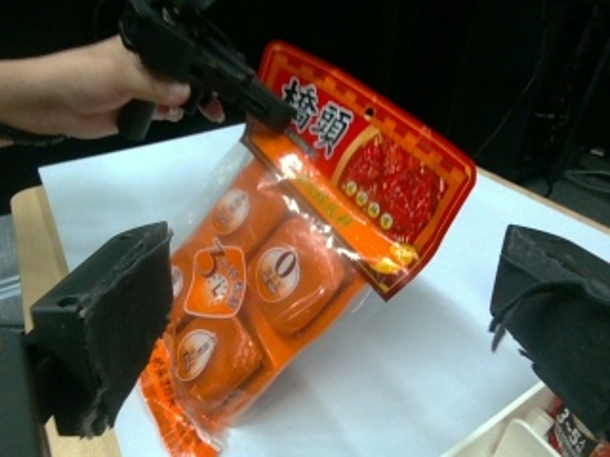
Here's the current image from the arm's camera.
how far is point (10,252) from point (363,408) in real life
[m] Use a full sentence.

The direct distance between point (363,408) and point (10,252) works out to 1.520 m.

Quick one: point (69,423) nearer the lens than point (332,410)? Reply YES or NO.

YES.

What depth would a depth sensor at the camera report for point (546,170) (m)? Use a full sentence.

The range from the camera to point (546,170) is 1.755 m.

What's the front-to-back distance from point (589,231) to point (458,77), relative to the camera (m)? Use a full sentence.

Relative to the camera, point (458,77) is deeper than point (589,231) by 1.079 m.

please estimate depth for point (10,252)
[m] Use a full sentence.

The camera is separated from point (10,252) by 1.380 m.

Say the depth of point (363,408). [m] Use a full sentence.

Seen from the camera, point (363,408) lies at a depth of 0.283 m.

